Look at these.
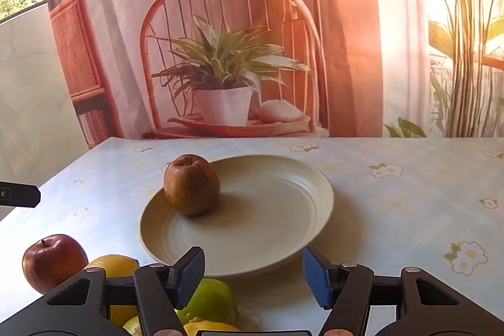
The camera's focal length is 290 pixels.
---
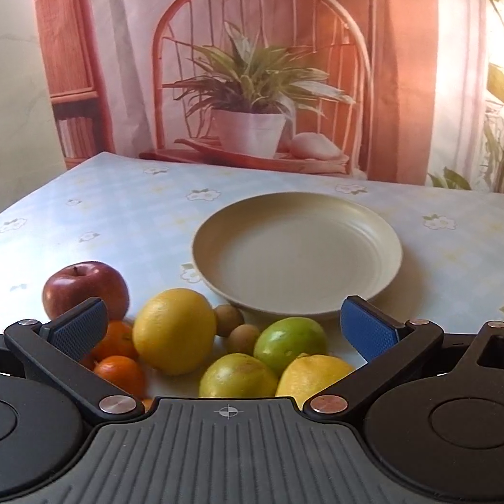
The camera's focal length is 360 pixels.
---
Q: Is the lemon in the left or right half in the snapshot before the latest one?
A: left
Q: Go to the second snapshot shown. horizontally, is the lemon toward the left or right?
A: left
